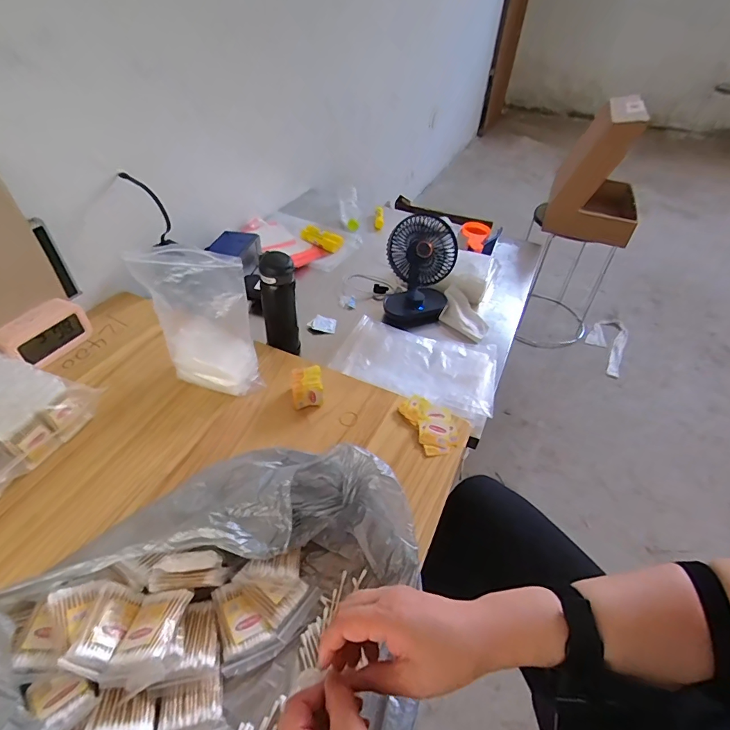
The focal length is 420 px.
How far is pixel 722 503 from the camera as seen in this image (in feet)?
4.276

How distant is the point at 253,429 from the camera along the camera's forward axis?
68.2 cm

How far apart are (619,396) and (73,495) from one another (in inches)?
62.79

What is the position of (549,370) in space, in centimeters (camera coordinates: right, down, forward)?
(70.4, 2.2, 161.0)

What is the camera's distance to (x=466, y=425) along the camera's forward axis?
0.700 m

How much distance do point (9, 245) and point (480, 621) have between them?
0.827 meters

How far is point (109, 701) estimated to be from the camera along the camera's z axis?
391mm

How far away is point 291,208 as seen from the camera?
1.433 metres

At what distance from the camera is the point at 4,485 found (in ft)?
1.863

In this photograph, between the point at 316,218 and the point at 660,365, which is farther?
the point at 660,365

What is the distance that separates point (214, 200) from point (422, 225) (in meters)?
0.737

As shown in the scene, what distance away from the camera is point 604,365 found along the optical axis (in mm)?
1660

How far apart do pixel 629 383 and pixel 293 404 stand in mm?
1355

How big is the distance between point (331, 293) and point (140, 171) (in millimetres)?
716

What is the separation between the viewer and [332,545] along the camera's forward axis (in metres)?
0.538

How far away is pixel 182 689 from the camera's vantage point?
413mm

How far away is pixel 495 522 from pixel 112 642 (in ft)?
1.680

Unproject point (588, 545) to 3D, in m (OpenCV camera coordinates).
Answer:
(0.605, 0.488, 1.147)

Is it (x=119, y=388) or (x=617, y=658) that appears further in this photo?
(x=119, y=388)

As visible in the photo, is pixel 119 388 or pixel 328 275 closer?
pixel 119 388

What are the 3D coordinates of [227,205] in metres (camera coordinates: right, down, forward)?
(-0.431, -0.500, 1.322)

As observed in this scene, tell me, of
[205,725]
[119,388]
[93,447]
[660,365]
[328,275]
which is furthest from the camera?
[660,365]

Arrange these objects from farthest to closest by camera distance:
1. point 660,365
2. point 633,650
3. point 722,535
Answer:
point 660,365 → point 722,535 → point 633,650
